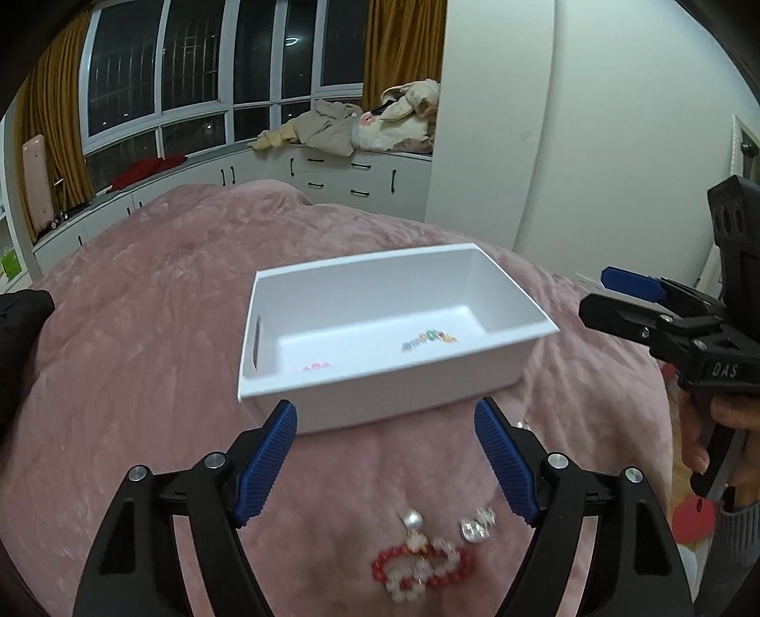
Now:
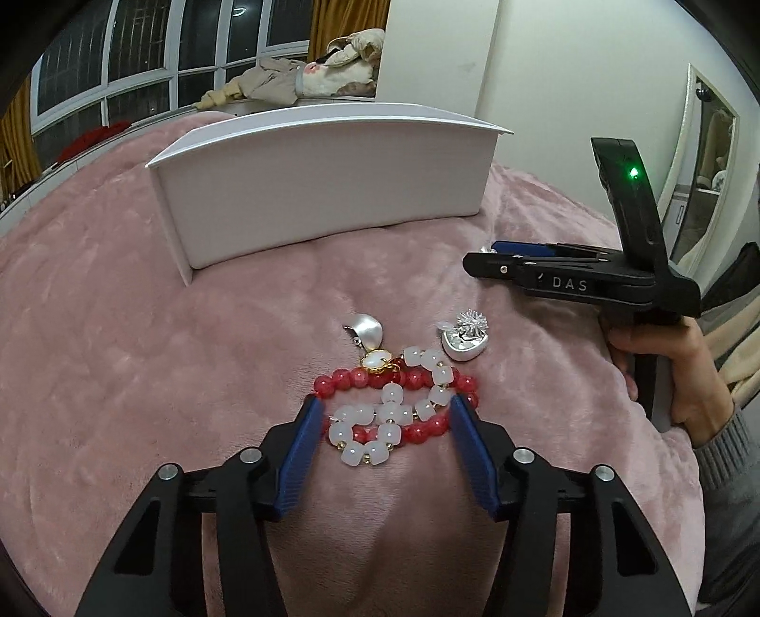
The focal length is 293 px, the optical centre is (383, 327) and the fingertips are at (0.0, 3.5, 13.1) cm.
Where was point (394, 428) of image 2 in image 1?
[422, 583]
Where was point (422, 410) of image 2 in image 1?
[438, 574]
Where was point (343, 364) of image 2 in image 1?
[394, 541]
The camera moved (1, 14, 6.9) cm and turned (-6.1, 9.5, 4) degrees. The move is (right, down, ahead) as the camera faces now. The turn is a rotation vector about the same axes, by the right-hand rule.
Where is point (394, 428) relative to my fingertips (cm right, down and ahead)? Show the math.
In image 1: (422, 583)
Lens distortion: too large to triangulate
Depth ≈ 11.9 cm
Right of the camera ≈ 0.5 cm
Down from the camera ≈ 4.3 cm
From the fingertips = (right, down, depth) − fingertips = (0.5, 4.3, 11.9) − (0.0, 3.5, 13.1) = (0.5, 0.8, -1.2) cm
If I closed now, would that point be between the fingertips? yes
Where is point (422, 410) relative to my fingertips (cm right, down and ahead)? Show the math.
In image 1: (438, 574)
Lens distortion: too large to triangulate
Depth ≈ 12.5 cm
Right of the camera ≈ 1.7 cm
Down from the camera ≈ 3.7 cm
From the fingertips = (right, down, depth) − fingertips = (1.7, 3.7, 12.5) − (0.0, 3.5, 13.1) = (1.7, 0.2, -0.6) cm
If I closed now, would that point be between the fingertips? yes
